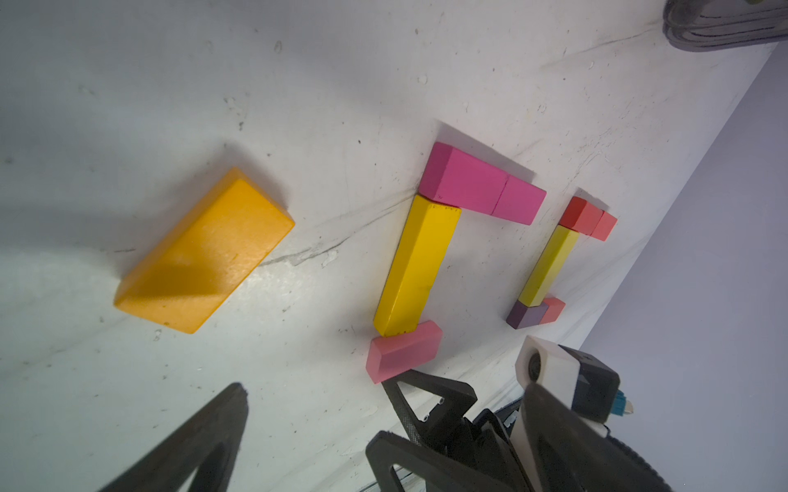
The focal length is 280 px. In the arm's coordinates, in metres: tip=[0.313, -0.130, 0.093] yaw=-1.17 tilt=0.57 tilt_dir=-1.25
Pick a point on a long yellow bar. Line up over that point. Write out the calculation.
Long yellow bar: pixel (416, 266)
Spot straight below the gripper: (314, 281)
Offset right in the image ≈ 0.060 m
Offset up in the image ≈ -0.006 m (measured in the arm's xy plane; from this camera angle, the point appears above the landing spot)
Image right, in the arm's axes = (cos(yaw), sin(yaw)) = (cos(-1.17), sin(-1.17)) = (0.390, -0.921)
Image up, in the arm's axes = (-sin(yaw), cos(yaw)) = (0.921, 0.390)
Move = offset right * image right + offset up * image up = 0.060 * (0.390, -0.921) + (-0.006) * (0.921, 0.390) = (0.018, -0.058) m
New position = tip + move = (0.313, -0.130) + (0.018, -0.058) = (0.331, -0.188) m
Length of the move = sqrt(0.018^2 + (-0.058)^2) = 0.061 m
Lined up before the move (within 0.02 m)? 0.061 >= 0.02, so no
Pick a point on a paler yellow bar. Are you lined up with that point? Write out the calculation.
Paler yellow bar: pixel (550, 266)
Spot straight below the gripper: (314, 281)
Offset right in the image ≈ 0.242 m
Offset up in the image ≈ -0.074 m (measured in the arm's xy plane; from this camera angle, the point appears above the landing spot)
Image right, in the arm's axes = (cos(yaw), sin(yaw)) = (cos(-1.17), sin(-1.17)) = (0.390, -0.921)
Image up, in the arm's axes = (-sin(yaw), cos(yaw)) = (0.921, 0.390)
Move = offset right * image right + offset up * image up = 0.242 * (0.390, -0.921) + (-0.074) * (0.921, 0.390) = (0.026, -0.252) m
New position = tip + move = (0.313, -0.130) + (0.026, -0.252) = (0.339, -0.382) m
Length of the move = sqrt(0.026^2 + (-0.252)^2) = 0.253 m
Lined up (within 0.02 m)? 0.253 >= 0.02, so no
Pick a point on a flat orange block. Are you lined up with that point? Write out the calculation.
Flat orange block: pixel (204, 251)
Spot straight below the gripper: (314, 281)
Offset right in the image ≈ -0.041 m
Offset up in the image ≈ 0.038 m
Image right, in the arm's axes = (cos(yaw), sin(yaw)) = (cos(-1.17), sin(-1.17)) = (0.390, -0.921)
Image up, in the arm's axes = (-sin(yaw), cos(yaw)) = (0.921, 0.390)
Move = offset right * image right + offset up * image up = -0.041 * (0.390, -0.921) + 0.038 * (0.921, 0.390) = (0.019, 0.053) m
New position = tip + move = (0.313, -0.130) + (0.019, 0.053) = (0.332, -0.077) m
Length of the move = sqrt(0.019^2 + 0.053^2) = 0.056 m
Lined up (within 0.02 m)? 0.056 >= 0.02, so no
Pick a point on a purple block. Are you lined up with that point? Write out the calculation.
Purple block: pixel (526, 317)
Spot straight below the gripper: (314, 281)
Offset right in the image ≈ 0.229 m
Offset up in the image ≈ -0.137 m
Image right, in the arm's axes = (cos(yaw), sin(yaw)) = (cos(-1.17), sin(-1.17)) = (0.390, -0.921)
Image up, in the arm's axes = (-sin(yaw), cos(yaw)) = (0.921, 0.390)
Move = offset right * image right + offset up * image up = 0.229 * (0.390, -0.921) + (-0.137) * (0.921, 0.390) = (-0.037, -0.264) m
New position = tip + move = (0.313, -0.130) + (-0.037, -0.264) = (0.276, -0.394) m
Length of the move = sqrt((-0.037)^2 + (-0.264)^2) = 0.267 m
Lined up (within 0.02 m)? 0.267 >= 0.02, so no
